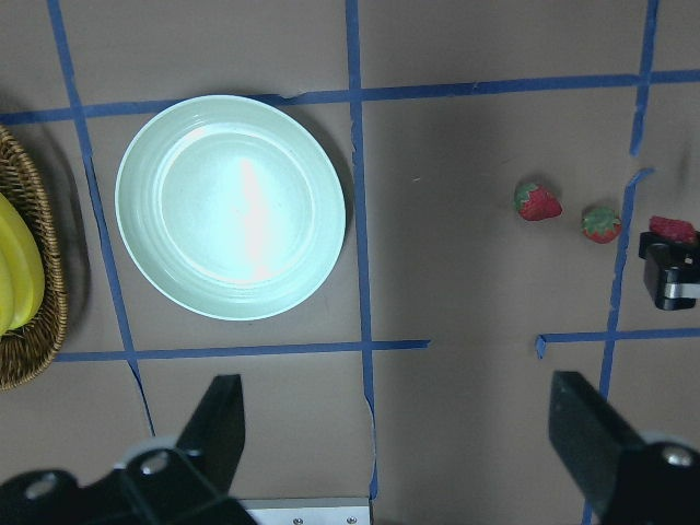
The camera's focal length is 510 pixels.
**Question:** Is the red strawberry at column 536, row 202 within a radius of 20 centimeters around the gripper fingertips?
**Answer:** No

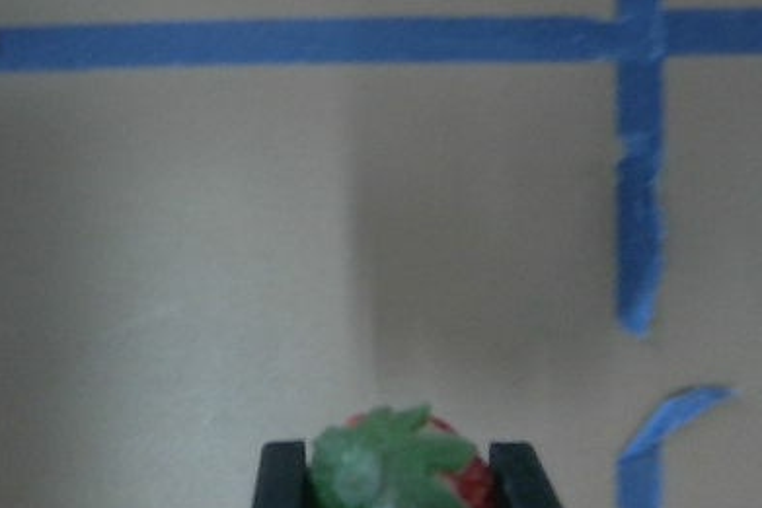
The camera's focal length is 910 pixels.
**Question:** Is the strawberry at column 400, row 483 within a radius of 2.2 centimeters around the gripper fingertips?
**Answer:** No

